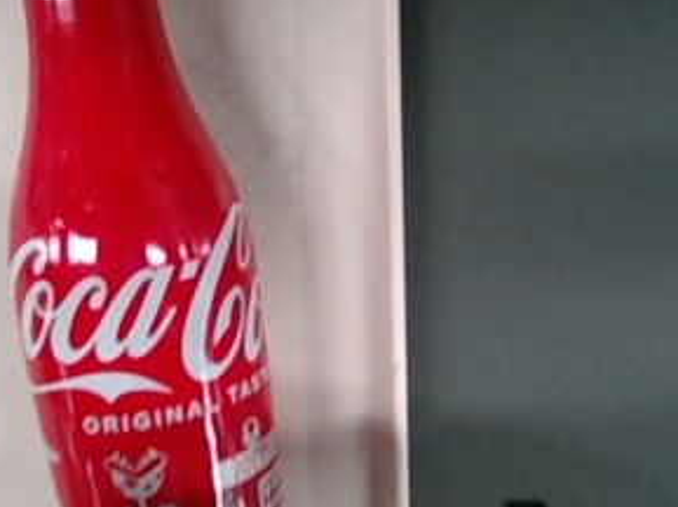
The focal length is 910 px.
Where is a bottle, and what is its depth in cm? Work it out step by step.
Position in the image: (132, 252)
Opposite edges: (19, 336), (258, 301)
Size in pixels = sqrt((258 - 19)^2 + (336 - 301)^2) = 242 px
Actual size: about 4.7 cm
Depth = focal length * actual size / size in pixels = 910 * 4.7 / 242 = 17.7 cm
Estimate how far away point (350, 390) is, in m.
0.226
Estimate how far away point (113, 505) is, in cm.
17.2
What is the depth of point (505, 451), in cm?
22.8
